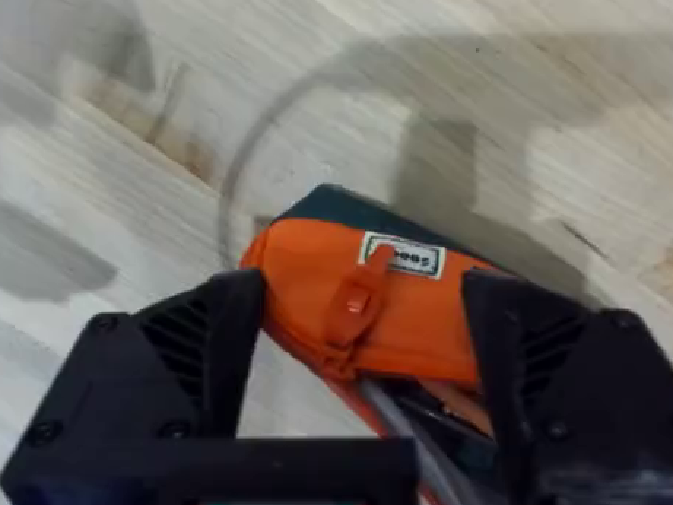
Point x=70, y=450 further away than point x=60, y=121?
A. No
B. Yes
A. No

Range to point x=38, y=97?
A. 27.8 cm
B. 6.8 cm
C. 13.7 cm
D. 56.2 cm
A. 27.8 cm

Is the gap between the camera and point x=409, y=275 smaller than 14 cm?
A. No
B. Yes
A. No

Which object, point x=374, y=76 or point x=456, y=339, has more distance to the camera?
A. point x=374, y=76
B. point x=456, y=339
A. point x=374, y=76

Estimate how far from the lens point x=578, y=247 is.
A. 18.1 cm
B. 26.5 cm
B. 26.5 cm

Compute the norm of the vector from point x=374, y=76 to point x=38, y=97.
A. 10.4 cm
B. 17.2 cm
B. 17.2 cm

